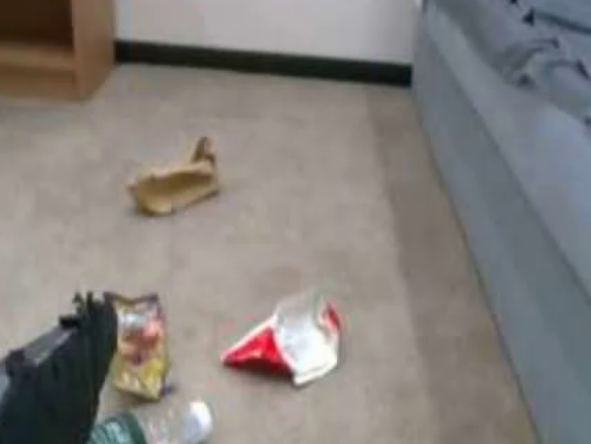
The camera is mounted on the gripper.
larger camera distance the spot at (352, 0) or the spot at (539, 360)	the spot at (352, 0)
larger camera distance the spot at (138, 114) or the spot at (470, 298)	the spot at (138, 114)
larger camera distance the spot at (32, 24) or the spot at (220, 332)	the spot at (32, 24)
